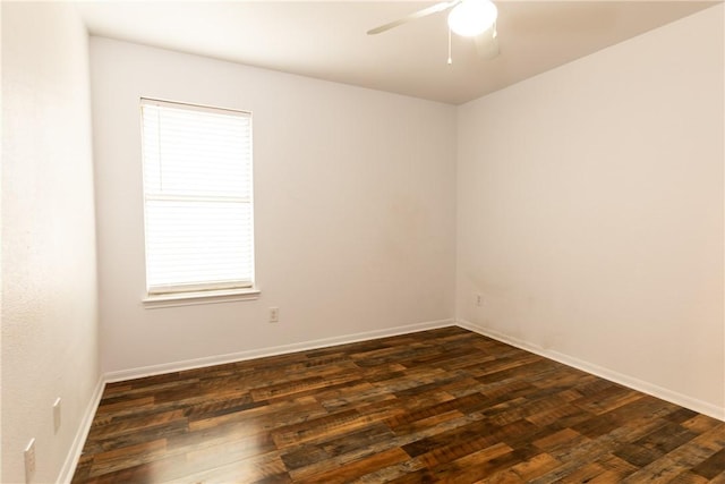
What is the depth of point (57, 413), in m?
1.689
